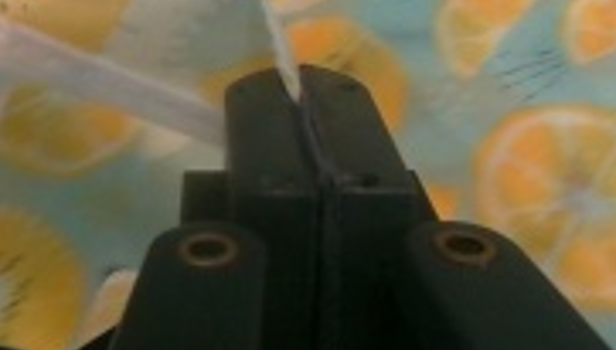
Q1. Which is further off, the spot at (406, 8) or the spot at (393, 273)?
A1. spot at (406, 8)

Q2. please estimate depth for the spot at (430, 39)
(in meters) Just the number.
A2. 0.200

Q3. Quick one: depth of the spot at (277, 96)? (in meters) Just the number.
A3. 0.112

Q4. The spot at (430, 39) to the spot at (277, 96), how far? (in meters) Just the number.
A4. 0.099

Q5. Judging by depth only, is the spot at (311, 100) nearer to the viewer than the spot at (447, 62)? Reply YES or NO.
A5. YES

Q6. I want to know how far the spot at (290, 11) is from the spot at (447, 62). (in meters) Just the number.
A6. 0.045

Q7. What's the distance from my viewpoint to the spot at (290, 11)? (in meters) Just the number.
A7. 0.206

